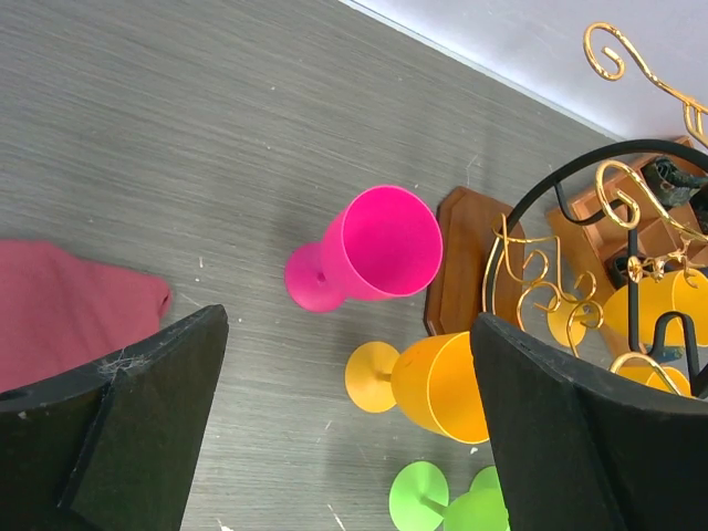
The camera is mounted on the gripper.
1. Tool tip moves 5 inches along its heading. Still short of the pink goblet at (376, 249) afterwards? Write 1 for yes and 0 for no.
1
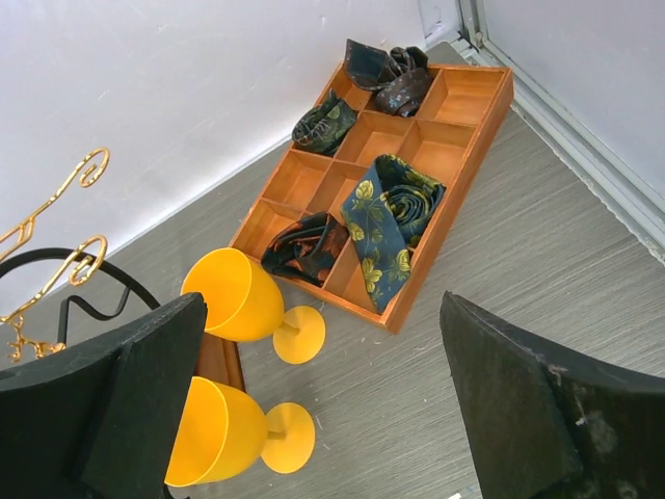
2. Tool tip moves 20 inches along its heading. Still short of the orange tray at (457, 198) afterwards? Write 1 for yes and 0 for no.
0
